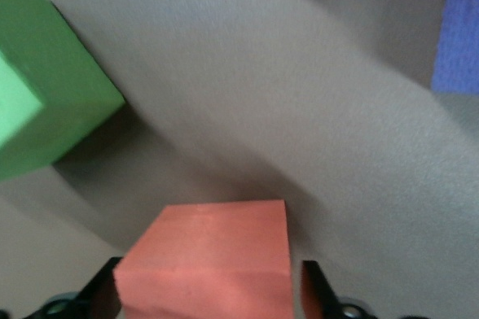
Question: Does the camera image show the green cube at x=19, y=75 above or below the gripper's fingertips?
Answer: above

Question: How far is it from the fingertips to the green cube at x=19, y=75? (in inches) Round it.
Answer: 5

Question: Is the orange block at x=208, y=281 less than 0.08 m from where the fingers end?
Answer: yes

